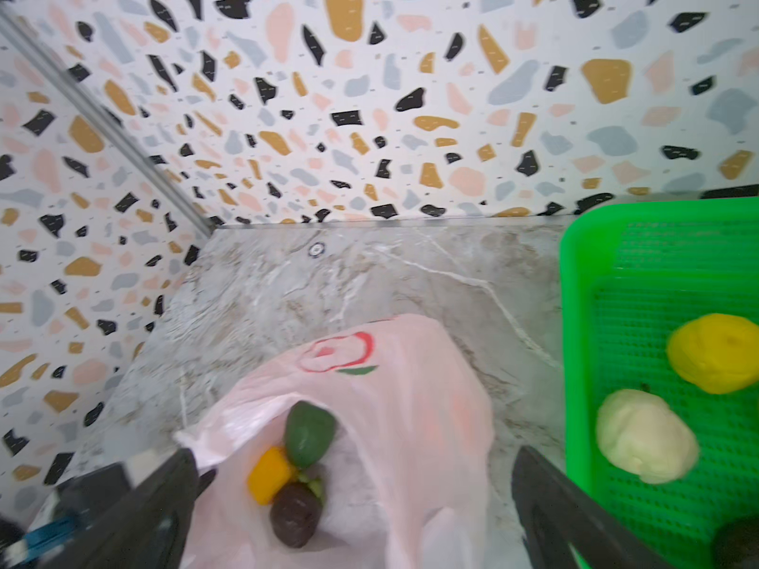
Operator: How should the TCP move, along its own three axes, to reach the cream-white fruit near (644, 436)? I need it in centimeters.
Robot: right 25.2 cm / down 14.9 cm / forward 12.6 cm
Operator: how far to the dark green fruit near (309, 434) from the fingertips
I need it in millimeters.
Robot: around 345 mm
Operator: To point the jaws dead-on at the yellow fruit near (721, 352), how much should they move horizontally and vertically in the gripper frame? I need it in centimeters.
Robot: right 34.0 cm / down 9.9 cm
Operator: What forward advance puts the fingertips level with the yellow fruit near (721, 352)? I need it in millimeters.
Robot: around 170 mm
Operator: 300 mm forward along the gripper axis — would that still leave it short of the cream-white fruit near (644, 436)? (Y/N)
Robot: N
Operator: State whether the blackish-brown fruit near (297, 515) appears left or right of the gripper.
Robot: left
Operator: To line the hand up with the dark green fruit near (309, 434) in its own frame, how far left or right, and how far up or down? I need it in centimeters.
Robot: left 5.7 cm / down 25.9 cm
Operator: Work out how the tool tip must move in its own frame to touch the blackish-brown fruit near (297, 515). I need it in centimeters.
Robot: left 6.5 cm / down 30.0 cm / forward 15.2 cm
